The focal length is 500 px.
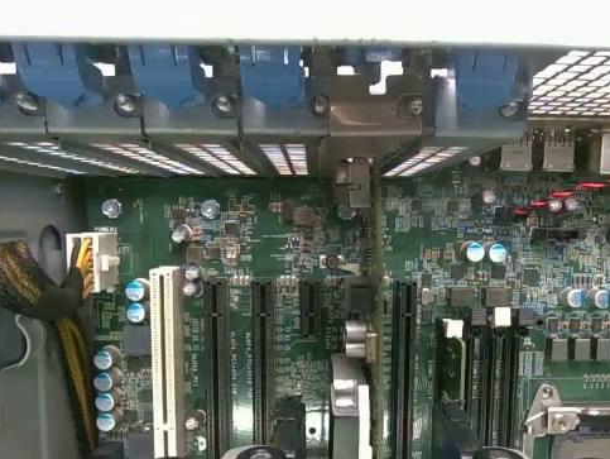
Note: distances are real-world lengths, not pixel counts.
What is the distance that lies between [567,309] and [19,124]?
0.711ft

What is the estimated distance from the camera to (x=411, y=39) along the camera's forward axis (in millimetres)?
67

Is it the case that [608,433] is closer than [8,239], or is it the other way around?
[8,239]

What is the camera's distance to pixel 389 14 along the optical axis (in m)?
0.067

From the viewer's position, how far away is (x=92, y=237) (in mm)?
199

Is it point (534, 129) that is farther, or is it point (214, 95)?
point (534, 129)

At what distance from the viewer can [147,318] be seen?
0.709 ft

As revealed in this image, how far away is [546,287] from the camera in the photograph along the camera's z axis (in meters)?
0.217

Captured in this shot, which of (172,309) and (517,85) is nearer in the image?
(517,85)

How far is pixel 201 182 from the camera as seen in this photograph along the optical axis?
8.67 inches

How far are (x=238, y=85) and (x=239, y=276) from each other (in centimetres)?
12.4

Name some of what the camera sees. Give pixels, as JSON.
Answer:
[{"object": "slot covers", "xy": [191, 157]}]

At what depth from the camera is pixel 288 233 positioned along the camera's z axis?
219 millimetres

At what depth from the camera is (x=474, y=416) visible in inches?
8.51

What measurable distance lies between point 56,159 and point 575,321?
0.216 meters

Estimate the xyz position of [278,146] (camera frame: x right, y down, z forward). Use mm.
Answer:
(-6, -21, 127)

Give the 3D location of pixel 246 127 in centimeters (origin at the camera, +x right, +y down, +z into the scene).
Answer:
(-1.2, -2.2, 10.9)

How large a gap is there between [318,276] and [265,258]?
2.4 centimetres
